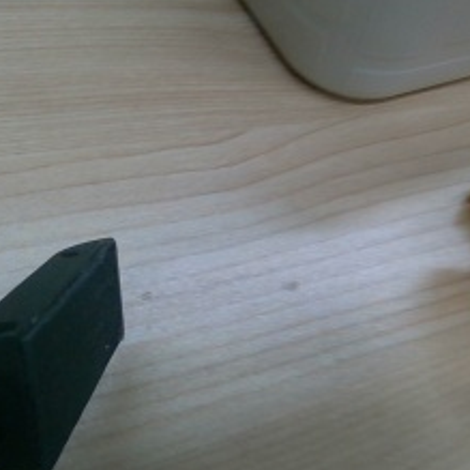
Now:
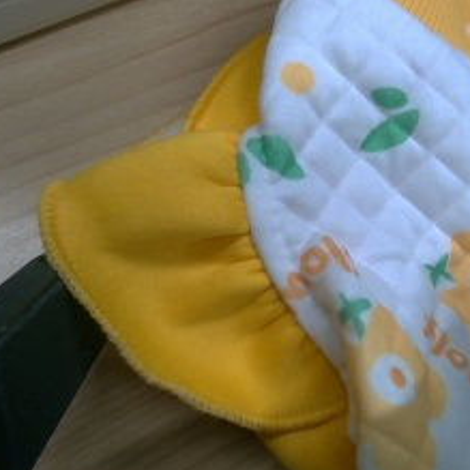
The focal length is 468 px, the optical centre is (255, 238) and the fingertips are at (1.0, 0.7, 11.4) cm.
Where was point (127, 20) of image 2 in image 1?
[464, 93]
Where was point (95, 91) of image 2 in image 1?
[451, 137]
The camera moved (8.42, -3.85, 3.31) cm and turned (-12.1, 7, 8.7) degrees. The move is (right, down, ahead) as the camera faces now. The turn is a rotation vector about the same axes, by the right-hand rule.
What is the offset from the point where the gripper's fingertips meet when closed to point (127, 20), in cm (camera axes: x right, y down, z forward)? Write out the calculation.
Same point in image 1: (464, 93)
Lens distortion: small
Corrected for the turn = (464, 93) rotated by (12.1, -7, -8.7) degrees = (383, -43)
Shift in x = 383 - 127 = 256 px
Pixels from centre = 383 - 255 = 128 px
Depth = (focal length × move right - pixels from centre × move ahead) / shift = (468 × 8.42 - 128 × 3.31) / 256 = (3940.56 - 423.68) / 256 = 3516.88 / 256 = 13.7 cm
Right of the camera = (x - centre x) × depth / focal length = (127 - 255) × 13.7 / 468 = -3.7 cm
Down from the camera = (y - centre y) × depth / focal length = (20 - 238) × 13.7 / 468 = -6.4 cm
From the fingertips = (right, down, depth) - fingertips = (-3.7, -6.4, 13.7) - (1.0, 0.7, 11.4) = (-4.7, -7.1, 2.3) cm
Would closing now pinch that exact spot? no
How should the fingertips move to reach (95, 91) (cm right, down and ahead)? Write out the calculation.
Same point in image 1: (451, 137)
Lens distortion: small
Corrected for the turn = (451, 137) rotated by (12.1, -7, -8.7) degrees = (374, 8)
Shift in x = 374 - 95 = 279 px
Pixels from centre = 374 - 255 = 119 px
Depth = (focal length × move right - pixels from centre × move ahead) / shift = (468 × 8.42 - 119 × 3.31) / 279 = (3940.56 - 393.89) / 279 = 3546.67 / 279 = 12.7 cm
Right of the camera = (x - centre x) × depth / focal length = (95 - 255) × 12.7 / 468 = -4.3 cm
Down from the camera = (y - centre y) × depth / focal length = (91 - 238) × 12.7 / 468 = -4.0 cm
From the fingertips = (right, down, depth) - fingertips = (-4.3, -4.0, 12.7) - (1.0, 0.7, 11.4) = (-5.3, -4.7, 1.3) cm
Would closing now pinch that exact spot? no
